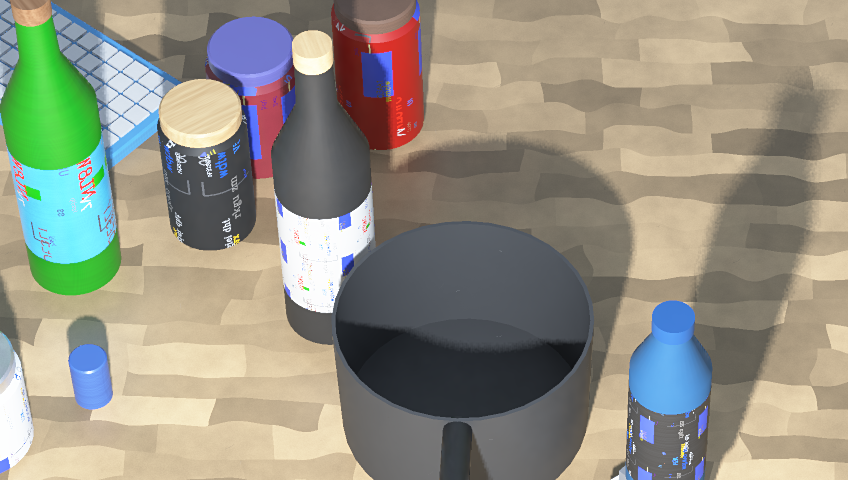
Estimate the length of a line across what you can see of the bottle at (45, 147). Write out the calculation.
Actual span ~ 7.5 cm
Edges: (8, 153), (102, 138)
Span in pixels = sqrt((102 - 8)**2 + (153 - 138)**2) = 95 px
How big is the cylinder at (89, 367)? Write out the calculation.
Actual span ~ 5.3 cm
Edges: (85, 344), (96, 408)
Span in pixels = sqrt((96 - 85)**2 + (408 - 344)**2) = 65 px
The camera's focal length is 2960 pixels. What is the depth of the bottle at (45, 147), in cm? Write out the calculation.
Depth = focal length * actual span / span in pixels = 2960 * 7.5 / 95 = 233.7 cm
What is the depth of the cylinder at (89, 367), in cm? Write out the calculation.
Depth = focal length * actual span / span in pixels = 2960 * 5.3 / 65 = 241.4 cm
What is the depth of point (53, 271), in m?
2.408
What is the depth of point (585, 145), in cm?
252.4
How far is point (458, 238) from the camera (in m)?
2.324
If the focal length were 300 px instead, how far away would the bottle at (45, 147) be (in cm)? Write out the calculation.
Depth = focal length * actual span / span in pixels = 300 * 7.5 / 95 = 23.7 cm
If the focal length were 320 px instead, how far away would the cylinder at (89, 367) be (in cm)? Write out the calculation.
Depth = focal length * actual span / span in pixels = 320 * 5.3 / 65 = 26.1 cm
